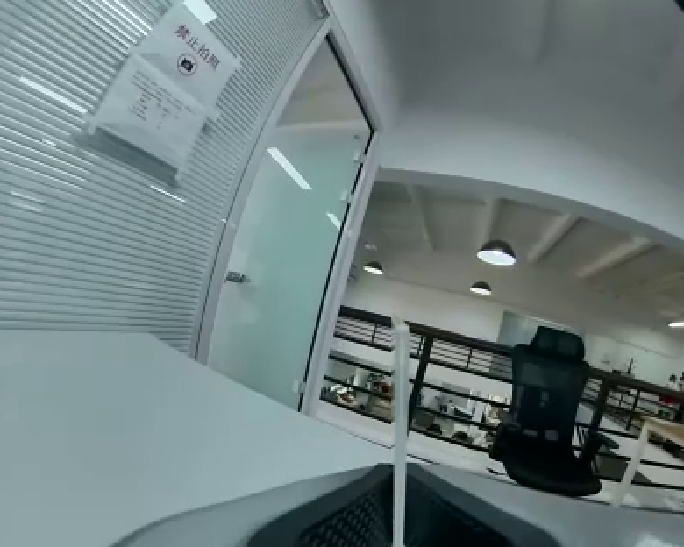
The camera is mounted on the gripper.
> Looking at this photo, what's the depth of the surface at column 528, row 379? Answer in feet.
4.0 feet
> Identify the one closer to the camera: the surface at column 648, row 298 or the surface at column 577, row 190.
The surface at column 577, row 190
> What's the z-distance of the surface at column 481, row 300 from the camera? Answer in feet.
13.6 feet
> How far is the surface at column 569, row 391 located from the surface at column 183, row 451? Answer in feet.
5.9 feet
> Estimate how far from the lens the surface at column 183, row 195 is. Answer in feet.
2.9 feet
> Note to self: check how much farther the surface at column 569, row 391 is from the camera than the surface at column 183, row 451. Answer in feet.
2.7 feet
> The surface at column 528, row 379 to the surface at column 183, row 195, how far? Answer in feet.
6.1 feet
